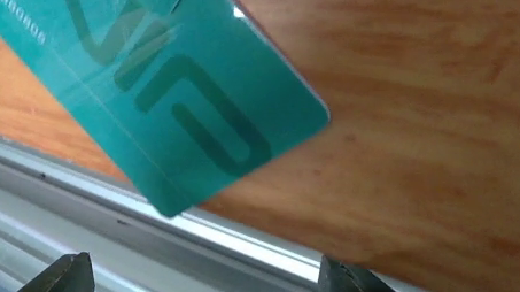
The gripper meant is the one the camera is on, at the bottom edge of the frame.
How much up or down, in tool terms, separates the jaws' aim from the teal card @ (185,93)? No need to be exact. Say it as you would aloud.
up four centimetres

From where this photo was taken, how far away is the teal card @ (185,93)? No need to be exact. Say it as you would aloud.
eight centimetres

